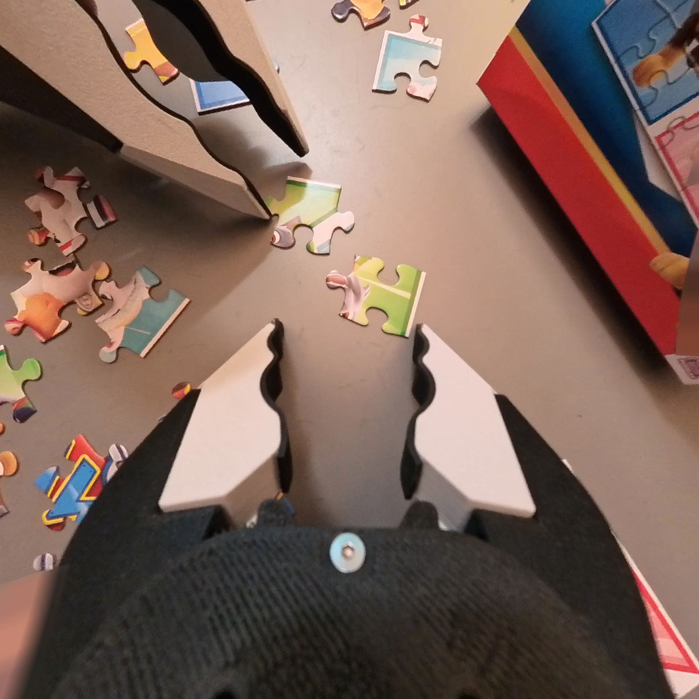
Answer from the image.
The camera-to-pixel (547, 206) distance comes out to 0.161 m.
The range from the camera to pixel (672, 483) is 0.148 m.
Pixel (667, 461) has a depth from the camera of 0.149 m.
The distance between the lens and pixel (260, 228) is 0.160 m.
